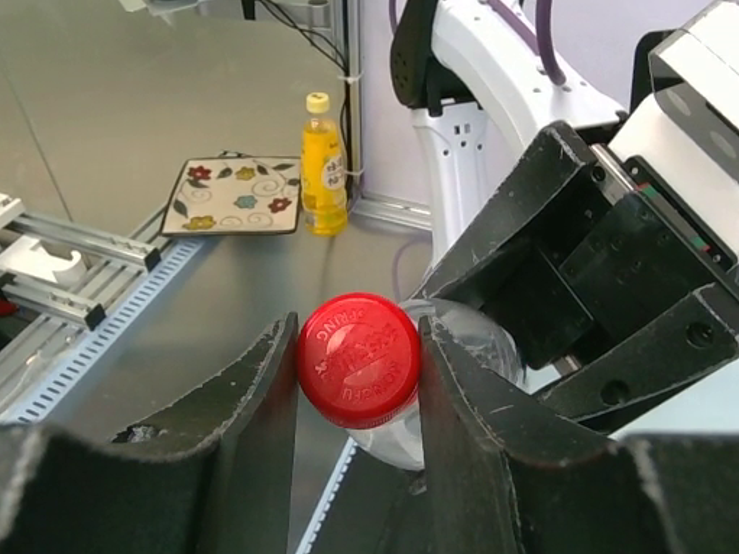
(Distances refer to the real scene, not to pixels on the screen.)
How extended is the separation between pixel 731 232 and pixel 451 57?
0.298 m

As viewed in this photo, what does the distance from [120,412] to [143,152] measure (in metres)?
0.668

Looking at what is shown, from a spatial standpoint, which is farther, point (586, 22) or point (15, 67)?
point (15, 67)

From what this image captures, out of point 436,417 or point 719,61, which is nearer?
point 436,417

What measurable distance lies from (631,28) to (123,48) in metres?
1.216

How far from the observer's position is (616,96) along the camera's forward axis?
703mm

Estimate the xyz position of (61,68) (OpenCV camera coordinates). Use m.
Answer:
(-0.802, -0.542, 1.434)

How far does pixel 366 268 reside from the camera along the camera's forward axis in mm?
834

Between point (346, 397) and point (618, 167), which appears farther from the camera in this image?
point (618, 167)

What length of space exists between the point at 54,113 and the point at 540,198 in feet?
4.723

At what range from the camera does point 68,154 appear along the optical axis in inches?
48.39

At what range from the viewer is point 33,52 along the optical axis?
148.9cm

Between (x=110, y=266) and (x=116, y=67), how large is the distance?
77.9 cm

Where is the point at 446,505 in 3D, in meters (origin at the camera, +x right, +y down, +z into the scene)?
(0.013, 0.040, 0.099)

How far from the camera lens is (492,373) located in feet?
0.329

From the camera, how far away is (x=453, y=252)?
8.84 inches

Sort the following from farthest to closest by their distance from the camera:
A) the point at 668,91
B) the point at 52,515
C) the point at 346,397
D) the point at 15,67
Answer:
1. the point at 15,67
2. the point at 668,91
3. the point at 346,397
4. the point at 52,515

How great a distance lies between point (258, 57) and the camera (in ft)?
3.359

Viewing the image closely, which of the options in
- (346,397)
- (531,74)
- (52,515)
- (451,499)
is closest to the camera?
(52,515)

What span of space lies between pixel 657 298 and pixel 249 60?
1012mm

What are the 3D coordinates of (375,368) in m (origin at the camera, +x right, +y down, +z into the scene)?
(0.001, 0.021, 0.130)

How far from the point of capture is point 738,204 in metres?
0.174

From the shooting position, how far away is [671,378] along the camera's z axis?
17.2 centimetres
